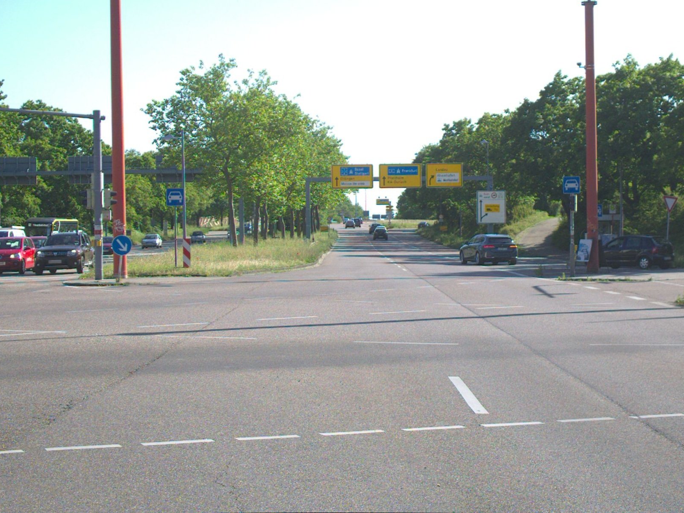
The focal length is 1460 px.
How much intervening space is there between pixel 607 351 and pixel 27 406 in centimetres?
853

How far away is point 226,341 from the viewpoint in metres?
20.4

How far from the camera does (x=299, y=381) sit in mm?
15157

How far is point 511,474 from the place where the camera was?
31.3 feet

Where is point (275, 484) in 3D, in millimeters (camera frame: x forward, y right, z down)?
(9218, -417, 1426)

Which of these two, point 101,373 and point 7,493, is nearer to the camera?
point 7,493

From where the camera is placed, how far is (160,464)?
32.8 ft

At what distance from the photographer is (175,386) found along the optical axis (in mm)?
14620

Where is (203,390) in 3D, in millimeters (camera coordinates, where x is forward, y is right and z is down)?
(14204, -1342, 1292)

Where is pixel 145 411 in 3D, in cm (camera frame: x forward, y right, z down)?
(1271, -170, 133)

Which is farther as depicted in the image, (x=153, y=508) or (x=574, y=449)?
(x=574, y=449)

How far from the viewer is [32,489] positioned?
894cm

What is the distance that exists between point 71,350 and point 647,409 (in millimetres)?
8571

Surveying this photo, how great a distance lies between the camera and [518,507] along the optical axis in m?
8.37

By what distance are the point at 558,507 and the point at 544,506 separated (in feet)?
0.49

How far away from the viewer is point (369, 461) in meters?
10.1

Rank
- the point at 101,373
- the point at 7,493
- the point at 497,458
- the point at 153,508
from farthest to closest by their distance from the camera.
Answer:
1. the point at 101,373
2. the point at 497,458
3. the point at 7,493
4. the point at 153,508

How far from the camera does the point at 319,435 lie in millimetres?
11376

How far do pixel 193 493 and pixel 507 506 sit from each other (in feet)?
6.33

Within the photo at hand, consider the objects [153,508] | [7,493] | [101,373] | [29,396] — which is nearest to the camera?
[153,508]

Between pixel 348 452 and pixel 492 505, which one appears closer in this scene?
pixel 492 505

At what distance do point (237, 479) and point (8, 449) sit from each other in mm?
2062

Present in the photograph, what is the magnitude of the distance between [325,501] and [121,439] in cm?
290
